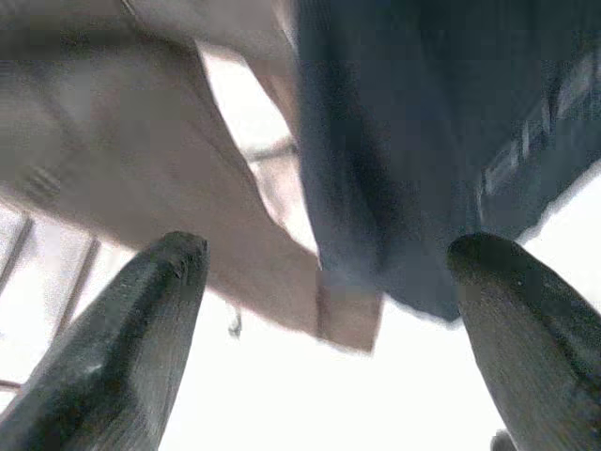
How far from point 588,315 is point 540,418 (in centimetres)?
2.0

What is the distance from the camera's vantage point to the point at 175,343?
76mm

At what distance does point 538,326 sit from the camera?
63 millimetres

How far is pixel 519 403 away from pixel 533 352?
13 millimetres

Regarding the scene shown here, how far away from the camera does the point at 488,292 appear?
78 millimetres

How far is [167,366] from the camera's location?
7.2cm

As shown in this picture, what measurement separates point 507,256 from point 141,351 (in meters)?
0.073

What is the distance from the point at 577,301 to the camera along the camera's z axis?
65mm

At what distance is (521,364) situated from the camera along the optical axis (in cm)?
6.9

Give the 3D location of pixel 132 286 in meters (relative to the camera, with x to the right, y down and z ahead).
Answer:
(-0.030, 0.011, 0.067)

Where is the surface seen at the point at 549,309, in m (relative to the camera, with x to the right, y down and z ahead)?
(0.041, 0.014, 0.063)

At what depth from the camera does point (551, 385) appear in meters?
0.061

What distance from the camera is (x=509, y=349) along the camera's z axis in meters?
0.073

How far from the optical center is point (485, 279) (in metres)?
0.079

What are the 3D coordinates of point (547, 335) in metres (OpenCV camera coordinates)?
(0.040, 0.018, 0.061)

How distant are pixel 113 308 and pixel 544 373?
0.073 metres

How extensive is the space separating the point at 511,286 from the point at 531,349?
0.012 metres

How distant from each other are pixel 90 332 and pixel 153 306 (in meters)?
0.010
